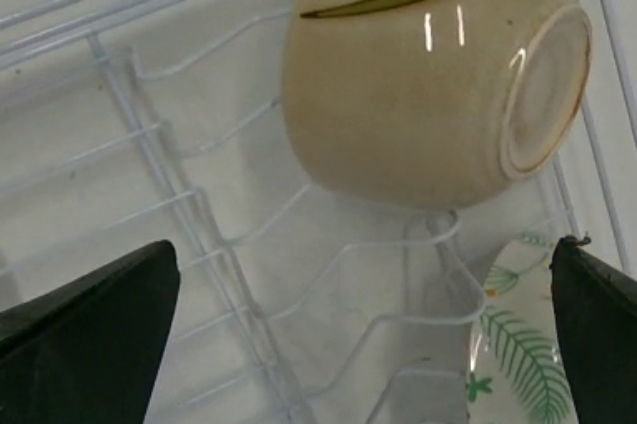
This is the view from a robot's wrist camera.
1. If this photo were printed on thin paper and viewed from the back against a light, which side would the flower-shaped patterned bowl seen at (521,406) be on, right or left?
Left.
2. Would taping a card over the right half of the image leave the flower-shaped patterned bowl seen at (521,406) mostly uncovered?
No.
